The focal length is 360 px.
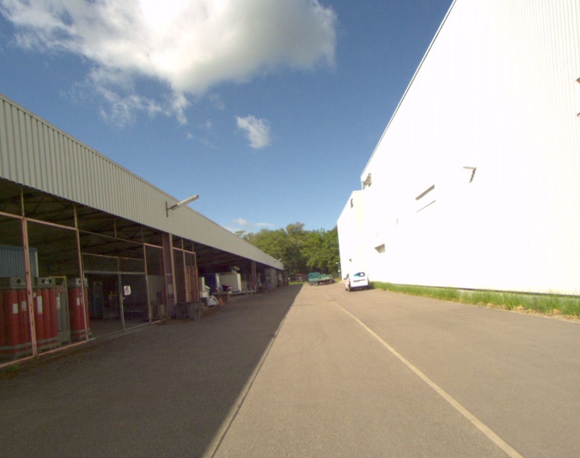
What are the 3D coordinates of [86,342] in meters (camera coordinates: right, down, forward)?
(-5.72, 3.15, 9.65)

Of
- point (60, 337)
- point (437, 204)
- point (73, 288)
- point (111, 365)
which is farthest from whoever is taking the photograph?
point (437, 204)

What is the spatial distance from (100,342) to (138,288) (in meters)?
6.96

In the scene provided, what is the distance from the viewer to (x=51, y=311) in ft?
28.9

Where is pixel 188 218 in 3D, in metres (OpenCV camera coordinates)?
(-5.35, -0.49, 18.93)

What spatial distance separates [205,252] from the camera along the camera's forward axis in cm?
4028

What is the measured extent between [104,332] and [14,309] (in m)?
5.69

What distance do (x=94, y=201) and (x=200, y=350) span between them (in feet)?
18.0

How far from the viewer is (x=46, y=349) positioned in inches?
331

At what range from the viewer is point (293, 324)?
12.8 metres

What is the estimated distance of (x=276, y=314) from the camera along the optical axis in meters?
15.9

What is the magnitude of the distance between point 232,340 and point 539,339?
7.20 metres

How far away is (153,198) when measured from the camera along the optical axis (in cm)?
1487

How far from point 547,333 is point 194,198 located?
13177 mm

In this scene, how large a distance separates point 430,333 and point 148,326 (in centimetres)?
1008

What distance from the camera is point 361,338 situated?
30.9ft

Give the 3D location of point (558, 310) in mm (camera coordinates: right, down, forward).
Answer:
(6475, 1994, 8818)

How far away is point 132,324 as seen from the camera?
15.3 metres

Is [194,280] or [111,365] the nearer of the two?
[111,365]

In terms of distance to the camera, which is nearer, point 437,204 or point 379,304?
point 379,304

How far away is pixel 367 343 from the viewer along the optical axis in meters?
8.72

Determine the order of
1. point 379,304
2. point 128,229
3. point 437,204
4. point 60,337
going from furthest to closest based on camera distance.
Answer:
point 437,204 → point 128,229 → point 379,304 → point 60,337

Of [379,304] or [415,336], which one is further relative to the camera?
[379,304]
